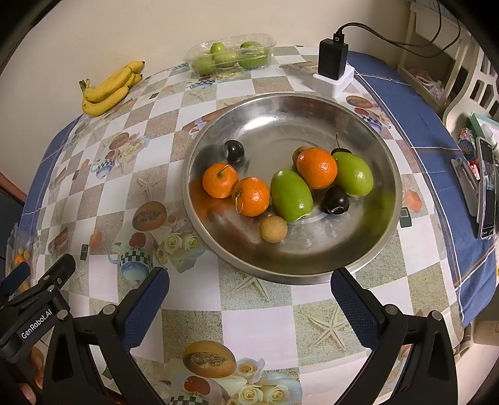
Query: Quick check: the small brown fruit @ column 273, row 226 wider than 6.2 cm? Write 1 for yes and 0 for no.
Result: 0
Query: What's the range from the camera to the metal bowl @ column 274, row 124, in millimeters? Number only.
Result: 238
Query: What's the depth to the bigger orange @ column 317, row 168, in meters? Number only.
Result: 0.158
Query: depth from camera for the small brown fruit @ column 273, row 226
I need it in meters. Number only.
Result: 0.168
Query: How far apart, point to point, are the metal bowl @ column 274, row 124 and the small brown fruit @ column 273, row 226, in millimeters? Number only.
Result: 151
